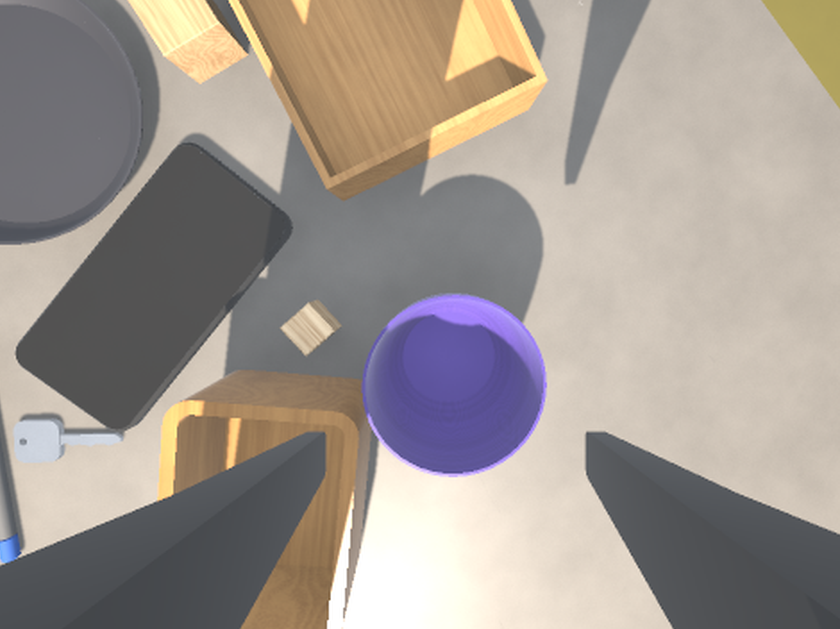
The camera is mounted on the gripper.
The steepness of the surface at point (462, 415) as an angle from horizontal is 66 deg.
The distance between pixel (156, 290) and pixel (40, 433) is 10.5 centimetres.
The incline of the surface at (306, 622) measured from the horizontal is 90 deg.
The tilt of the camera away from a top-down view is 7 deg.
